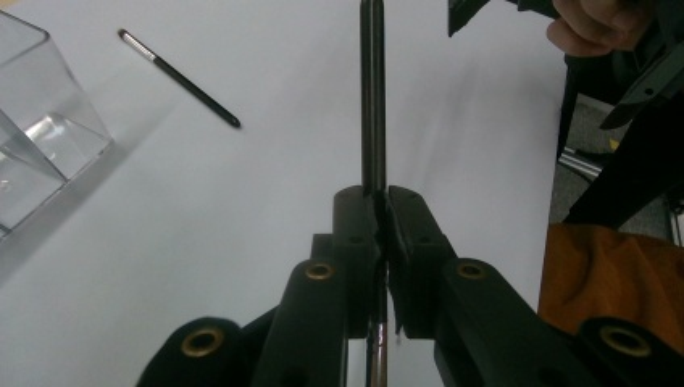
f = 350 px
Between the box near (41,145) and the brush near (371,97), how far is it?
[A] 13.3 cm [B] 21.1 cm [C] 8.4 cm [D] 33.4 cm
B
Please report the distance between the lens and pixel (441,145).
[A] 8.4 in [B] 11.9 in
B
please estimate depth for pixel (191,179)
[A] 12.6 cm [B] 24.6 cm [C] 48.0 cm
B
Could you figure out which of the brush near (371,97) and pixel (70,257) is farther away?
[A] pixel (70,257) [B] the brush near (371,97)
A
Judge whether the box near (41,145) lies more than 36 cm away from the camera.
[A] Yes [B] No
B
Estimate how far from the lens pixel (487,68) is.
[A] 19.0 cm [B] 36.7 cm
B
